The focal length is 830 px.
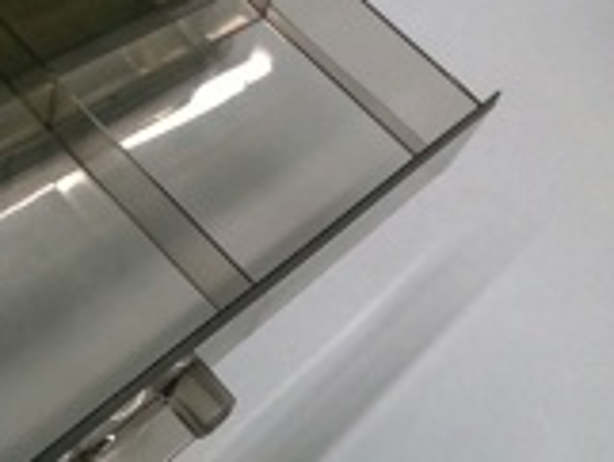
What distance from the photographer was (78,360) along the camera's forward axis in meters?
0.20

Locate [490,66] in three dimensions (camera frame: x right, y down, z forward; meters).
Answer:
(0.067, -0.060, 0.302)

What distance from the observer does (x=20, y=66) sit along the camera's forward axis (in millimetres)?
194

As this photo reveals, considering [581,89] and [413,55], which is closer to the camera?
[413,55]

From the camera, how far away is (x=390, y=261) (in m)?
0.24

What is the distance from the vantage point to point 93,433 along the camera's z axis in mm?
136

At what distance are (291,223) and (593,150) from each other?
117mm

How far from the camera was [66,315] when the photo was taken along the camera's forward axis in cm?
20.6

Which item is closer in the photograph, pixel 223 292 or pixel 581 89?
pixel 223 292

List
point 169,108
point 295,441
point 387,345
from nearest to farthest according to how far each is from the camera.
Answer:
point 295,441 < point 387,345 < point 169,108

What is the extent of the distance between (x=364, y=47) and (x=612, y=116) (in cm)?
12.5

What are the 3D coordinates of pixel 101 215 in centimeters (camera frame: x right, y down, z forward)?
(-5.6, -0.4, 22.5)

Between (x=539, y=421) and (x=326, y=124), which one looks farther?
(x=326, y=124)

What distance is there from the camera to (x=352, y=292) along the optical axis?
0.23 m

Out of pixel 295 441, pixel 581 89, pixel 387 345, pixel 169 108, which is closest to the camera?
pixel 295 441

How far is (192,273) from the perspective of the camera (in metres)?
0.21

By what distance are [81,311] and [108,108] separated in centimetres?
6.0

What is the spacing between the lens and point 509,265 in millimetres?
248

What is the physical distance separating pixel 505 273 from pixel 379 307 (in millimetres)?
43

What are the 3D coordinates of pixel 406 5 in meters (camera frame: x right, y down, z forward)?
(0.038, -0.086, 0.312)

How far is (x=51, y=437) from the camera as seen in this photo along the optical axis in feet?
0.61

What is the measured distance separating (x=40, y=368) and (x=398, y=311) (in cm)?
9.5

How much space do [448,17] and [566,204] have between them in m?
0.09
